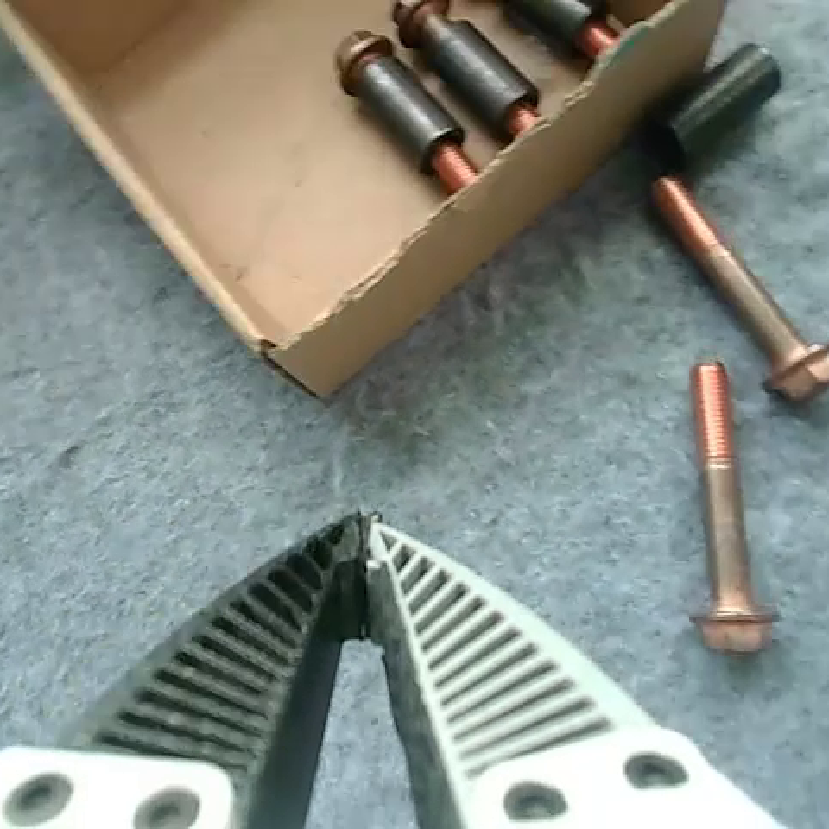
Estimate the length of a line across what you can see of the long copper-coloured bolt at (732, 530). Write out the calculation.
True size ~ 6.9 cm
Edges: (730, 387), (734, 651)
Size in pixels = sqrt((734 - 730)**2 + (651 - 387)**2) = 264 px
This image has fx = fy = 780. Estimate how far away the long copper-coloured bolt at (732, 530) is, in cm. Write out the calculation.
Depth = focal length * true size / size in pixels = 780 * 6.9 / 264 = 20.4 cm
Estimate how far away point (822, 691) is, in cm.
19.3
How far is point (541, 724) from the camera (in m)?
0.085
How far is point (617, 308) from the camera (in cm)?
22.3
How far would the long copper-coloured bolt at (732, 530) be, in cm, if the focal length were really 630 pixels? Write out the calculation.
Depth = focal length * true size / size in pixels = 630 * 6.9 / 264 = 16.5 cm
